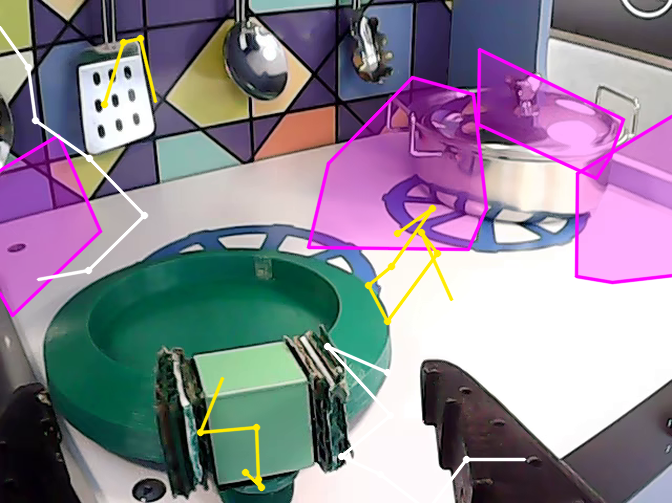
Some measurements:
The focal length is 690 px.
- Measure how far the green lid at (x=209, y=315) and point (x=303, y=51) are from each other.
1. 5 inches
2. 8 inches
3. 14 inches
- 2
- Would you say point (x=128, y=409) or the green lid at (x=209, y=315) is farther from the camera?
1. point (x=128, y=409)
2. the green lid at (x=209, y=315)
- 2
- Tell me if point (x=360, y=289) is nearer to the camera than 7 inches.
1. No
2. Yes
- 1
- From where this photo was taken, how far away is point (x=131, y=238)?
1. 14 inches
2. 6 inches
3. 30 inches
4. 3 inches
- 1
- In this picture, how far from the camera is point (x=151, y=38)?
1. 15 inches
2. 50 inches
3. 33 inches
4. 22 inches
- 1
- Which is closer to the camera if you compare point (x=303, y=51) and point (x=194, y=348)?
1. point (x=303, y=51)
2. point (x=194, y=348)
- 2
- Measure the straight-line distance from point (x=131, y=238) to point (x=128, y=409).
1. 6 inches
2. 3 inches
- 1
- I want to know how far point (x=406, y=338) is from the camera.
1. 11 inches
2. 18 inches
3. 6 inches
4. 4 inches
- 1
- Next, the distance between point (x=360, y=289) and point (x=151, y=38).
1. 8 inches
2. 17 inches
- 1
